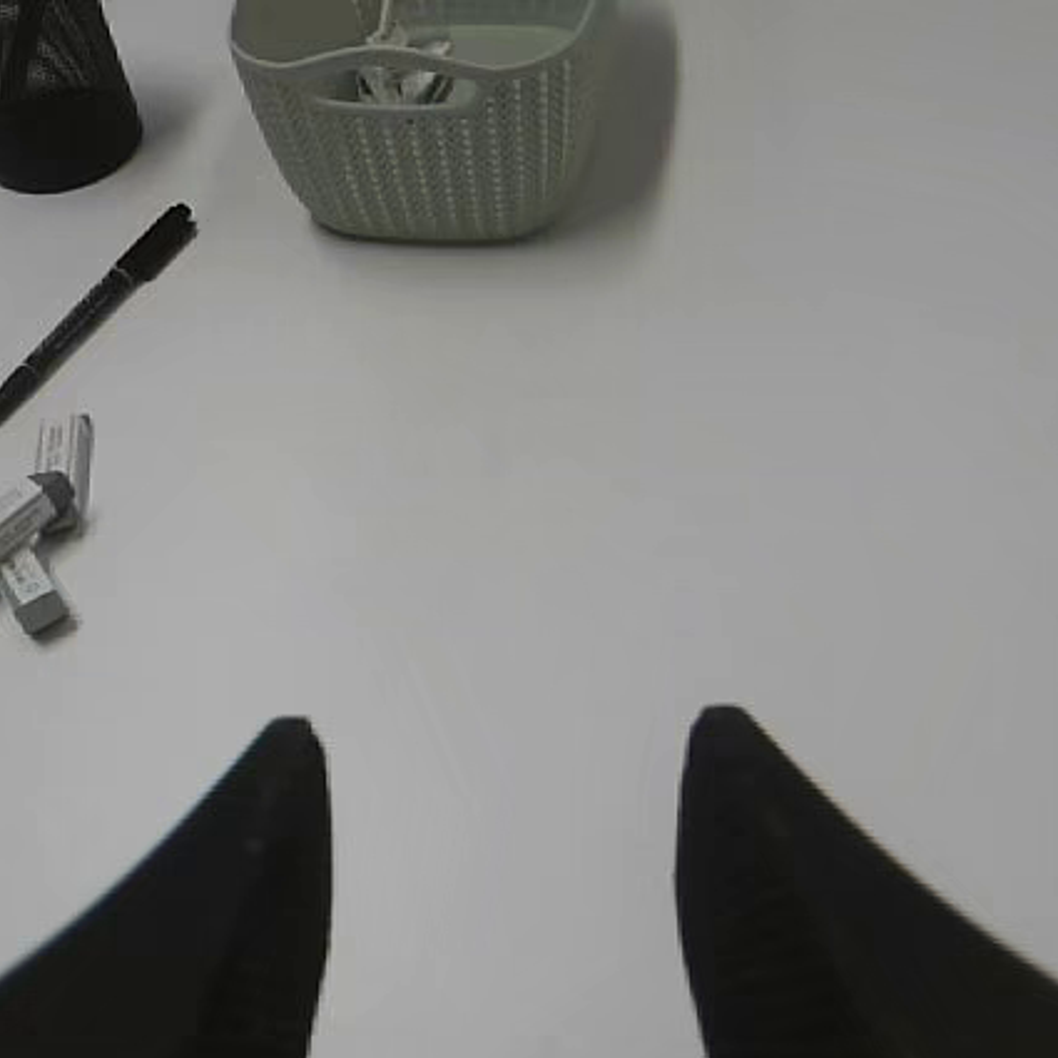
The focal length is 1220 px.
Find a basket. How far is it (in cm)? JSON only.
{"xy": [484, 163], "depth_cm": 49.1}
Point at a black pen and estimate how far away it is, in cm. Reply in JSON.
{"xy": [170, 235], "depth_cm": 54.9}
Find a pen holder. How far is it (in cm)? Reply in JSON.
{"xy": [31, 68], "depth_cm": 54.4}
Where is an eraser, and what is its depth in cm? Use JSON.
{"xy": [43, 496], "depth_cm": 43.4}
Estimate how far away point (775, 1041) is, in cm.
8.9
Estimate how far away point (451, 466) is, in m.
0.458
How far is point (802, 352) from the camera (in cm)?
48.1
